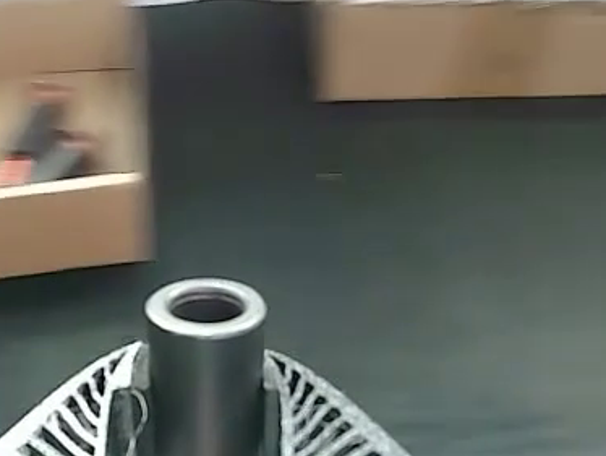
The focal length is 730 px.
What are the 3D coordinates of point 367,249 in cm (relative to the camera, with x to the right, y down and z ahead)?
(2.5, 0.8, 29.2)

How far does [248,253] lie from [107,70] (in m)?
0.153

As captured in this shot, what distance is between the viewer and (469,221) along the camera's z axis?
0.306m

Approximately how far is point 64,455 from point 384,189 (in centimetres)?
23.4

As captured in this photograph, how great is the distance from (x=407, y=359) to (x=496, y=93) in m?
0.168

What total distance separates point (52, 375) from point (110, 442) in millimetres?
154

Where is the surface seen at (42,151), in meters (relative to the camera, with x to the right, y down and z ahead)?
(-0.110, -0.033, 0.305)

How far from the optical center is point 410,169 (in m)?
0.329

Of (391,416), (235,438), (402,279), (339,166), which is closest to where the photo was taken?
(235,438)

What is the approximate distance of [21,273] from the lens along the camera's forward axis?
0.274 meters

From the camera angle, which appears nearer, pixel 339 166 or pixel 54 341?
pixel 54 341

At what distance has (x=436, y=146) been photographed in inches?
13.44

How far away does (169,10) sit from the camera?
1.433ft

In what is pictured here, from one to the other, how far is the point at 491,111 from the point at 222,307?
0.872 feet

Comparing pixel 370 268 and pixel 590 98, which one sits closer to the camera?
pixel 370 268

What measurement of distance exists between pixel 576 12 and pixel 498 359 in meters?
0.171

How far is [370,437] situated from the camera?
0.106m

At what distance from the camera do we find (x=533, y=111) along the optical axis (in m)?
0.362

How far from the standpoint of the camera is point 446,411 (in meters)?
0.241

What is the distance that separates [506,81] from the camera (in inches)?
14.34

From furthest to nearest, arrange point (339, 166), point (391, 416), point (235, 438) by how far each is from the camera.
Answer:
point (339, 166), point (391, 416), point (235, 438)

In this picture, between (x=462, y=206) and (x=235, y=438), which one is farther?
(x=462, y=206)

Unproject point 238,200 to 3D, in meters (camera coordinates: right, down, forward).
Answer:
(-0.027, -0.012, 0.312)
